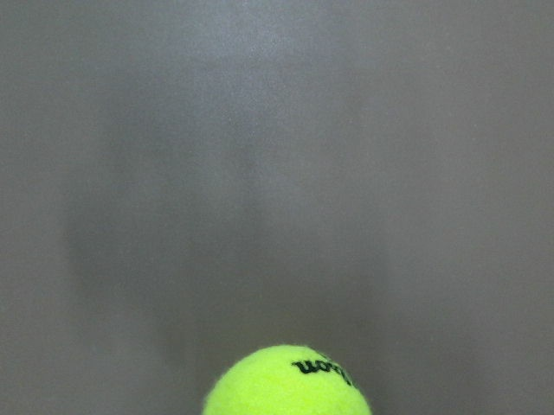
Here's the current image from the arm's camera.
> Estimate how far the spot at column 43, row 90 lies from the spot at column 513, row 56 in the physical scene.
11.1 inches
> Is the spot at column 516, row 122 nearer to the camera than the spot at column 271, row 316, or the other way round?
the spot at column 271, row 316
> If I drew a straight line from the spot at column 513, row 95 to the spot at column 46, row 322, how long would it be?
11.5 inches
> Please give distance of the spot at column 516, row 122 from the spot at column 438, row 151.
2.2 inches
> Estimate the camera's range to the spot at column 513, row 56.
9.9 inches
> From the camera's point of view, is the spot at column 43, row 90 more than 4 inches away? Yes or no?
yes
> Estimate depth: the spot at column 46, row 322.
7.7 inches
